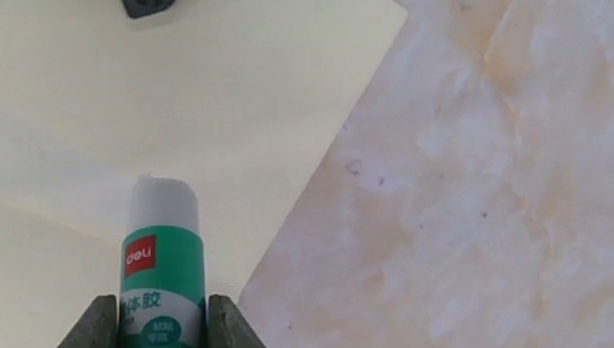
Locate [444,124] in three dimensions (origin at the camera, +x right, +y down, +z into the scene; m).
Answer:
(0.049, -0.017, 0.250)

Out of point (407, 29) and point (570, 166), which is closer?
point (407, 29)

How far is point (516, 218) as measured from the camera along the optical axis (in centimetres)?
28.6

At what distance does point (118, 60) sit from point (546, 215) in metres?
0.195

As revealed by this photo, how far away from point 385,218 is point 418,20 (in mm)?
73

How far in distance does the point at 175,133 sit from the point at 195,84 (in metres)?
0.017

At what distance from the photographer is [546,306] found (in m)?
0.318

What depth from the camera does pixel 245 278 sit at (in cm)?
23.5

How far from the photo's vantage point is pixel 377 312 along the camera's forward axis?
272 mm

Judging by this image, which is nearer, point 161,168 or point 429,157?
point 161,168

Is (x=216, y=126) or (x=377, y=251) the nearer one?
(x=216, y=126)

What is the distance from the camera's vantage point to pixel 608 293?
33.4 cm

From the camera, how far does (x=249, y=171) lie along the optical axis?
0.719 feet

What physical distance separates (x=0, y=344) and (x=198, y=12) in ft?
0.414

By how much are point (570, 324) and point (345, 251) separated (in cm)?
14.2

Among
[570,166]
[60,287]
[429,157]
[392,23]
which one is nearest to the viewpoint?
[60,287]

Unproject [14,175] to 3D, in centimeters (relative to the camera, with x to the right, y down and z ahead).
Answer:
(-8.7, 0.0, 18.1)

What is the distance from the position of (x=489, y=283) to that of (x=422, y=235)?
4.9cm

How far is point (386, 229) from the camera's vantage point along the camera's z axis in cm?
25.7

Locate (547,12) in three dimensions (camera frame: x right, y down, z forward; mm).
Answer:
(83, -56, 252)

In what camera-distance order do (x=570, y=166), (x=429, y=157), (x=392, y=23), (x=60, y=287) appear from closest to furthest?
(x=60, y=287), (x=392, y=23), (x=429, y=157), (x=570, y=166)

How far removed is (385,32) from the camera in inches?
8.82

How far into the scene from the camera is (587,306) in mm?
332
